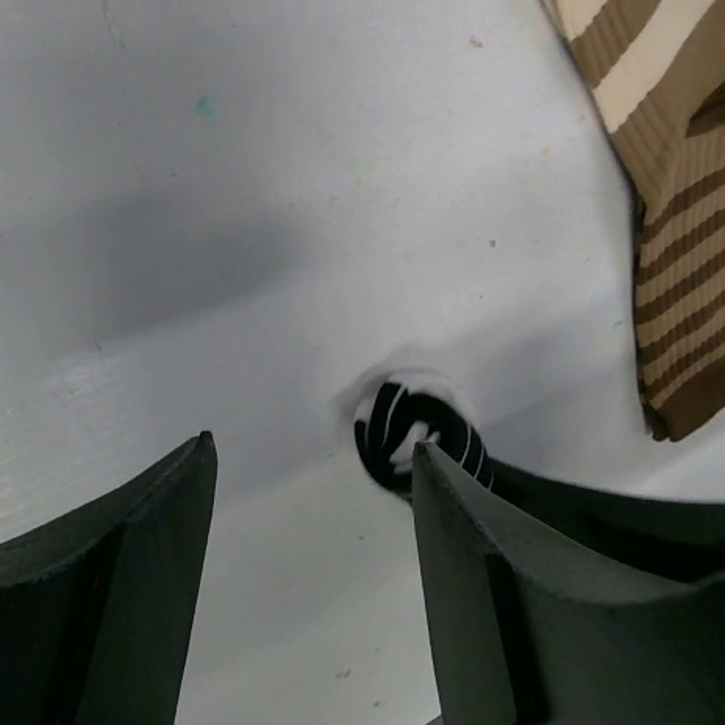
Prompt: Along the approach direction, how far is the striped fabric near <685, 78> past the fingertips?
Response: 18.7 centimeters

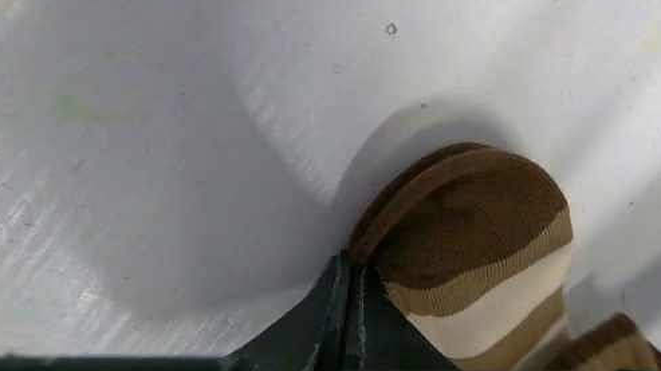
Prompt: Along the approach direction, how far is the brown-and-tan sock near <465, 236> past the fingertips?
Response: 1.1 centimeters

